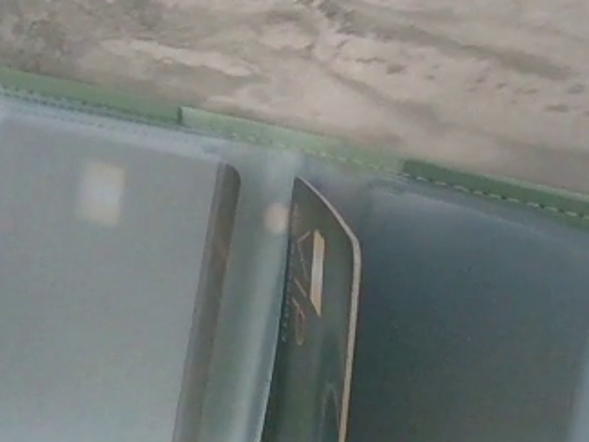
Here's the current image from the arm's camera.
**Question:** Which has the larger depth value, the surface at (x=60, y=67) or the surface at (x=421, y=343)?
**Answer:** surface at (x=60, y=67)

**Question:** Need depth of the surface at (x=377, y=267) from the camera. Answer in m. Number only.
**Answer:** 0.122

**Question:** What distance is there between the surface at (x=220, y=75) and the surface at (x=60, y=67), in m? Number only.
**Answer:** 0.037

